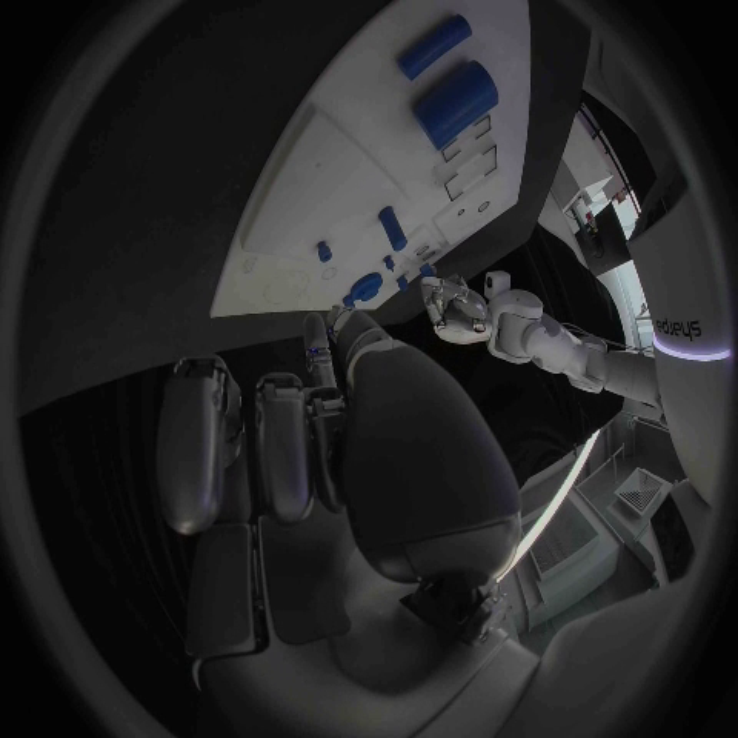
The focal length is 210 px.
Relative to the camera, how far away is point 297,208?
0.462ft

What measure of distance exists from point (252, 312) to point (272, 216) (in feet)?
0.519

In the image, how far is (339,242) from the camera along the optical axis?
0.204m

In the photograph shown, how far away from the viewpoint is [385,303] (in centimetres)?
54.2

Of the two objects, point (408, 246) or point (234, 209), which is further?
point (408, 246)

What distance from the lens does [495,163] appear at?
0.158 m

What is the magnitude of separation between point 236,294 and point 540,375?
1.378m

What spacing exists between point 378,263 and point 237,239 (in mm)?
220

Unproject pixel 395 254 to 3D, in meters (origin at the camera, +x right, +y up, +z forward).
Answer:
(0.052, 0.147, 0.313)

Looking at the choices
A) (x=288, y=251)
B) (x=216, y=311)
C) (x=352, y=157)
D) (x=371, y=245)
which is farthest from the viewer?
(x=371, y=245)

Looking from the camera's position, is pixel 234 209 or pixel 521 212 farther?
pixel 521 212

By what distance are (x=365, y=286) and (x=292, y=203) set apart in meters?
0.212

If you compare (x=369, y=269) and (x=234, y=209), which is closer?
(x=234, y=209)

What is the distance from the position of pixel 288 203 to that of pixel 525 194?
43.5 cm

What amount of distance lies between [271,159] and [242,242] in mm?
62

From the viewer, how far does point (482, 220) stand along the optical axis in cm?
30.6

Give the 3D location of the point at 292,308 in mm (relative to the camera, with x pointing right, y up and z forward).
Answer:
(-112, 76, 312)

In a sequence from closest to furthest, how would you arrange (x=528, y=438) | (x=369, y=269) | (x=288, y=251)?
(x=288, y=251), (x=369, y=269), (x=528, y=438)

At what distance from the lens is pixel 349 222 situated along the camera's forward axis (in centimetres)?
18.4

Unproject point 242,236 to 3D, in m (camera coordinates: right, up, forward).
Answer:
(-0.103, 0.090, 0.144)

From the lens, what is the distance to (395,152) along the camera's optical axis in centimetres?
14.2

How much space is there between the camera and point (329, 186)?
137 mm

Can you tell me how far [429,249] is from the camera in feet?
1.088
